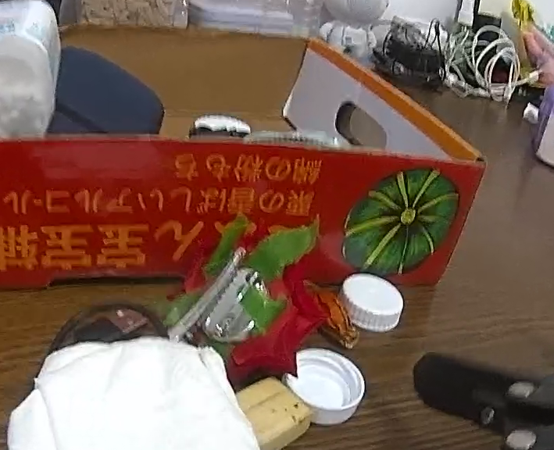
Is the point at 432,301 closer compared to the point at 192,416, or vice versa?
the point at 192,416

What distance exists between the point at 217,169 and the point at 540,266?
239 millimetres

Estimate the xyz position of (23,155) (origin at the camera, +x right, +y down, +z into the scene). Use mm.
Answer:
(-87, -27, 191)

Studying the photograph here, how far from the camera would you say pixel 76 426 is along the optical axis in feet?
0.438

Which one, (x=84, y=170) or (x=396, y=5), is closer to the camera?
(x=84, y=170)

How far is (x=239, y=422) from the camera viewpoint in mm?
148

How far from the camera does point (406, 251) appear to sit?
27.5cm

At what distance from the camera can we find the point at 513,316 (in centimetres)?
29.4

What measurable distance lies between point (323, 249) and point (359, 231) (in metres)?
0.018

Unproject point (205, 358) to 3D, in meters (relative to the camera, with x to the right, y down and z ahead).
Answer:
(-0.021, 0.039, 0.166)

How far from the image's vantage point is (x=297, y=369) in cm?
20.0

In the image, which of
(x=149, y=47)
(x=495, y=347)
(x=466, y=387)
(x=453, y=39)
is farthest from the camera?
(x=453, y=39)

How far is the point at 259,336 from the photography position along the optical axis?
192 millimetres

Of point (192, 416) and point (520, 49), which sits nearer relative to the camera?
point (192, 416)

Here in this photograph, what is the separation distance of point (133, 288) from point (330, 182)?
0.308 ft

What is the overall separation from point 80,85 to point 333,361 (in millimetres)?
180

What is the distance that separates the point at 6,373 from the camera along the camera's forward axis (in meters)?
0.184

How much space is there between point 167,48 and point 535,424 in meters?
0.359

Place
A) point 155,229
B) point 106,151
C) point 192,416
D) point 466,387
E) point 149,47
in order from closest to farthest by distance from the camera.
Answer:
point 192,416 < point 466,387 < point 106,151 < point 155,229 < point 149,47

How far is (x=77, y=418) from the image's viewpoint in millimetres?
136

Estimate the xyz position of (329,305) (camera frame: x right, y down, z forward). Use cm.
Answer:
(2.2, 3.3, 24.2)

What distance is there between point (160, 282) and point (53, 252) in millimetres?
49

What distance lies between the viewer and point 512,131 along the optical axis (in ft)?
2.126
